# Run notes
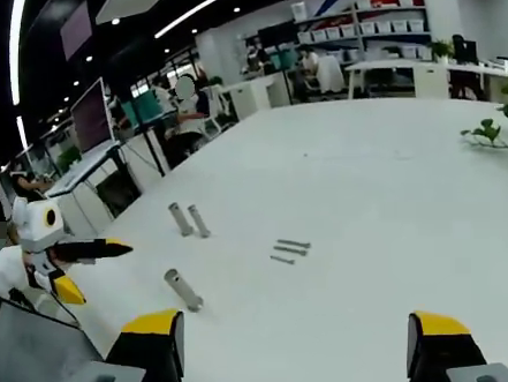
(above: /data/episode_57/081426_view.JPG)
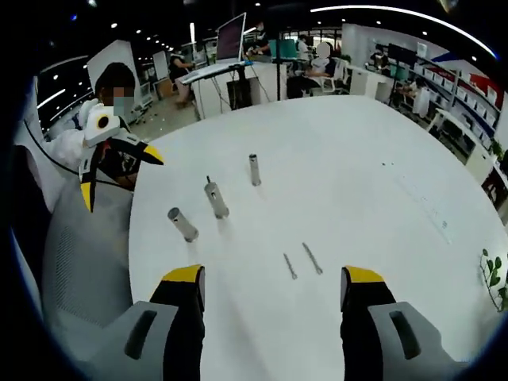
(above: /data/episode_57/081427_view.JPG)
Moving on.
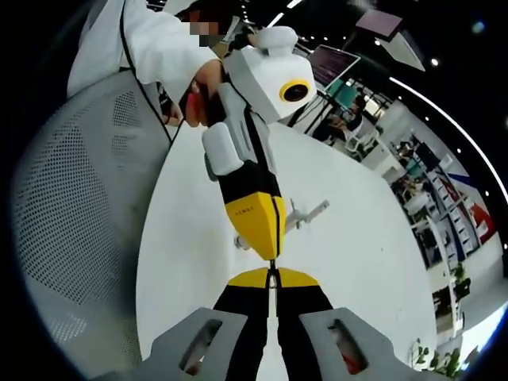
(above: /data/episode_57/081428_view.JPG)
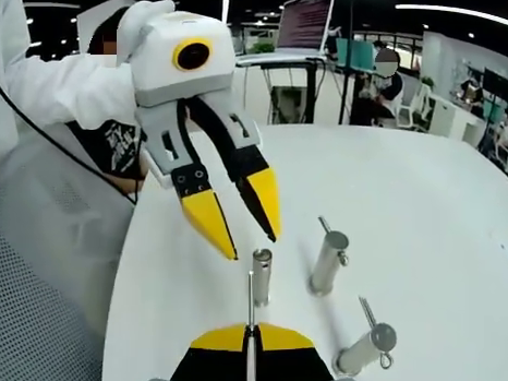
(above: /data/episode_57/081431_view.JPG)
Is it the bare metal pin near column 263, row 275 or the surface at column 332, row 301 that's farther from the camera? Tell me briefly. The surface at column 332, row 301, I'd say.
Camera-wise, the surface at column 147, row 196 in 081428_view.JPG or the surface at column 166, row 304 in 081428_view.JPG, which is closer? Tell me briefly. Closer: the surface at column 166, row 304 in 081428_view.JPG
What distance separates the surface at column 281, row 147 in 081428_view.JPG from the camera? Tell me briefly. Its depth is about 46.8 centimeters.
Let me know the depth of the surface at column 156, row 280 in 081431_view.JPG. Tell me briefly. Roughly 20.2 centimeters.
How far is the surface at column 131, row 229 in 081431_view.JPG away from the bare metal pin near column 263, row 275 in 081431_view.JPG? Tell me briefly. Somewhere around 19.4 centimeters.
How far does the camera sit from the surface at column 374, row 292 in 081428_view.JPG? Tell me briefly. I'd estimate 29.3 centimeters.
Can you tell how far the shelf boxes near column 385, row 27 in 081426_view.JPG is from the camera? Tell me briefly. 353.9 centimeters, roughly.
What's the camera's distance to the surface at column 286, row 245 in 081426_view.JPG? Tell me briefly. Its depth is about 34.6 centimeters.
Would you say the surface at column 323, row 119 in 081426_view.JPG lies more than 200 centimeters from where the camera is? no
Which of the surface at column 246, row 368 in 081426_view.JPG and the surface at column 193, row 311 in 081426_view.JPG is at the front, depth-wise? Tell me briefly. The surface at column 246, row 368 in 081426_view.JPG.
